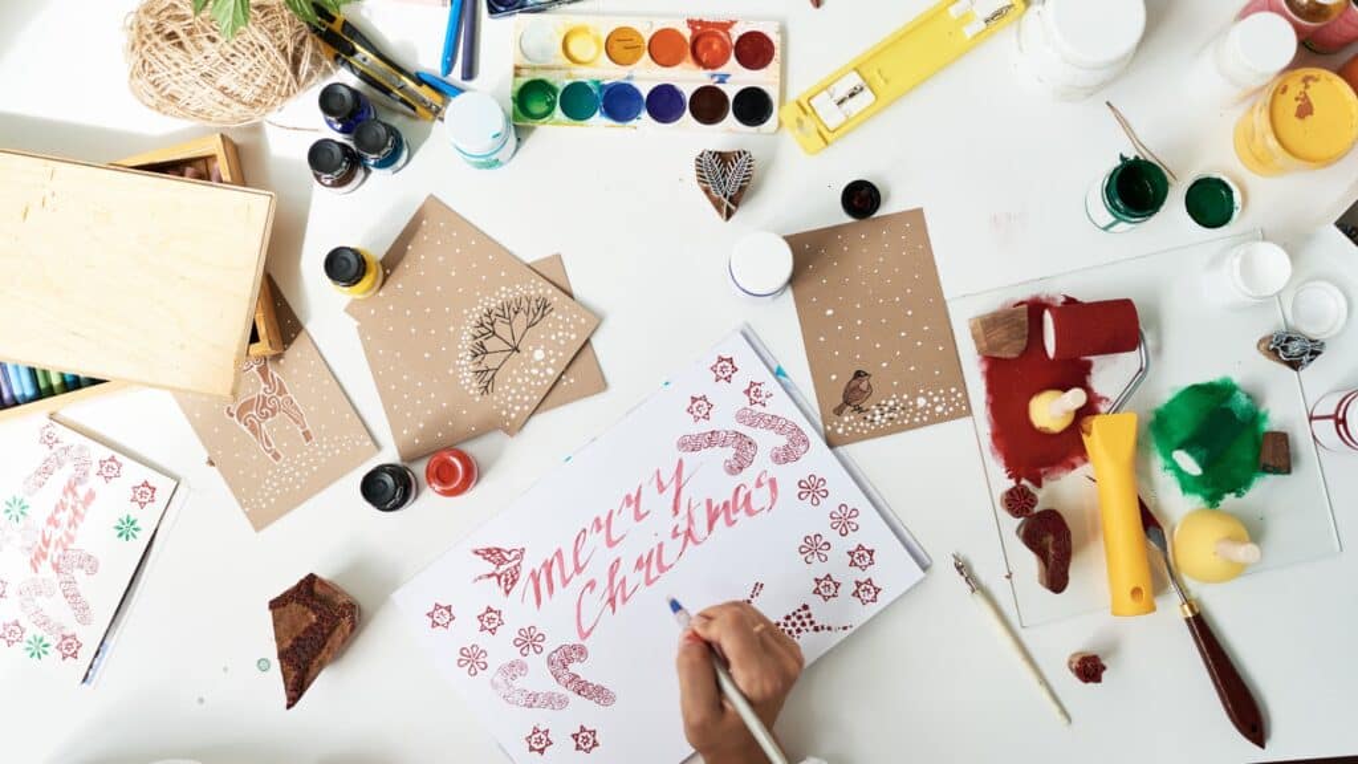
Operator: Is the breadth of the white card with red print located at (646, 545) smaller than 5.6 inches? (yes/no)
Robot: no
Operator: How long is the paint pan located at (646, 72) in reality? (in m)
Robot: 0.177 meters
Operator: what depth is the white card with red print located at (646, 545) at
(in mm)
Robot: 660 millimeters
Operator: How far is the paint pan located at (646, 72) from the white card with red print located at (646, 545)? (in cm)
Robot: 31.5 centimeters
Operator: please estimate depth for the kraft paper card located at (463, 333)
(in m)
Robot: 0.676 meters
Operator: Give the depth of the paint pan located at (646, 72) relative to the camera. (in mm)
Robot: 681 millimeters
